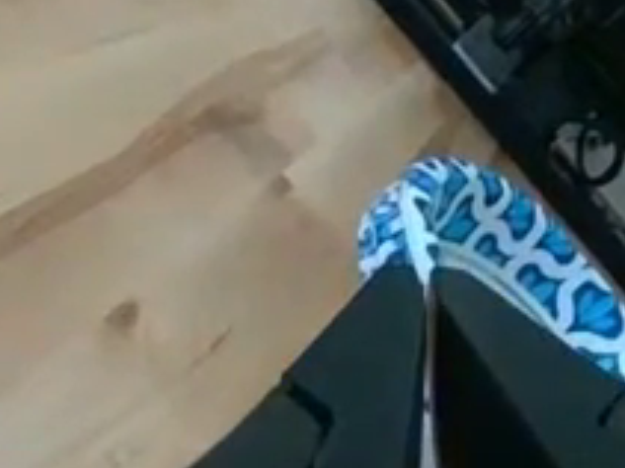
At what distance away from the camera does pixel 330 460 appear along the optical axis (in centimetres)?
6.4

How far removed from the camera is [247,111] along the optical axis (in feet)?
1.224

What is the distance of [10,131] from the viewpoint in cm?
28.4

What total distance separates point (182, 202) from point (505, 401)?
25.5cm

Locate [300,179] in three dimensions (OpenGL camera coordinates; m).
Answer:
(-0.004, 0.022, -0.374)

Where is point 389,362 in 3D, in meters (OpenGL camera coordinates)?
(0.006, -0.010, -0.080)

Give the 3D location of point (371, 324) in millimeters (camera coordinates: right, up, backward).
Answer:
(5, -8, -88)

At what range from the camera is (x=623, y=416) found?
70mm

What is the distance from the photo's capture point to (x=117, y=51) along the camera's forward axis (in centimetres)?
33.7

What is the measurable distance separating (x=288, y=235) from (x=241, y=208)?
0.071 feet

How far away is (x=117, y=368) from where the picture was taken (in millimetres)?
267

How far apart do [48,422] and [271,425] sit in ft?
0.619

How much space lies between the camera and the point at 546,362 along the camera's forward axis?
0.079 meters

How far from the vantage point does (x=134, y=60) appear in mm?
341

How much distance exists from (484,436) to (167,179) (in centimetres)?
25.1

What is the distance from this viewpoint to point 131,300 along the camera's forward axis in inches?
11.18
